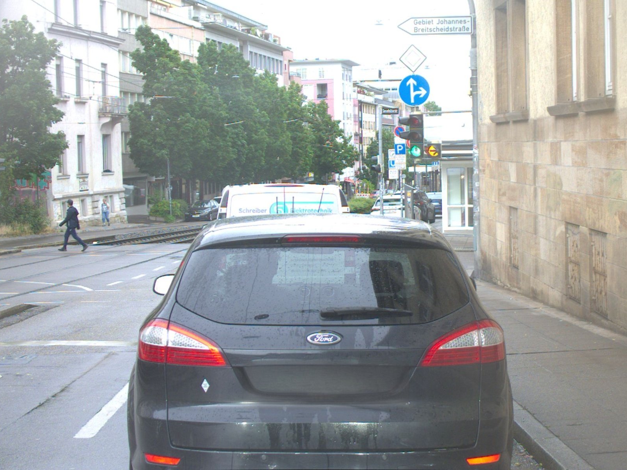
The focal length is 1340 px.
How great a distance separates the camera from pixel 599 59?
1511 cm

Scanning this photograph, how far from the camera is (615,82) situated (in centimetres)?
1508

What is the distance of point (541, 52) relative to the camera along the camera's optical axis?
18.9m

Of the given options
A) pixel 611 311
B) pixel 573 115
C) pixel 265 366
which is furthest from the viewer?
pixel 573 115

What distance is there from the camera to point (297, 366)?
5.53 meters

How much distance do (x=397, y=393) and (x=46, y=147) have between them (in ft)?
200

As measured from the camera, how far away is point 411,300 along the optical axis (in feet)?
18.5

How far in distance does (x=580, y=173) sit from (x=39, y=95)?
1967 inches

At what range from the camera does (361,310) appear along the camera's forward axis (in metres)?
5.57

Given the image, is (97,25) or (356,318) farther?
(97,25)

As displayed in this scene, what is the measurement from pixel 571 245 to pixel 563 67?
2266mm

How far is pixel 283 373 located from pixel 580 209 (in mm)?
11421

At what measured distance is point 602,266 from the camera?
1531 cm

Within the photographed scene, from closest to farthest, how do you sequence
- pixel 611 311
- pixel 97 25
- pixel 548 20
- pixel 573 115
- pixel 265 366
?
pixel 265 366
pixel 611 311
pixel 573 115
pixel 548 20
pixel 97 25

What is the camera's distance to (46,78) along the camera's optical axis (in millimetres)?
63170

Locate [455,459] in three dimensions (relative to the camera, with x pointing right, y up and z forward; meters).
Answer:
(0.58, -0.92, 5.53)

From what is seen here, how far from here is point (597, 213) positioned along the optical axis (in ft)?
50.4

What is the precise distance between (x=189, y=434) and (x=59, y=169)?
6821cm

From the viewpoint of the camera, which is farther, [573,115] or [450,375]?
[573,115]

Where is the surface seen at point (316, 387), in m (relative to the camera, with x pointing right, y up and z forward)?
(0.01, -0.62, 5.50)

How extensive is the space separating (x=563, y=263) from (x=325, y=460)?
12.5 metres

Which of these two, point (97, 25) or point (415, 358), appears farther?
point (97, 25)

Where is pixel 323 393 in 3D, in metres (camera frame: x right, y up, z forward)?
(0.04, -0.65, 5.53)
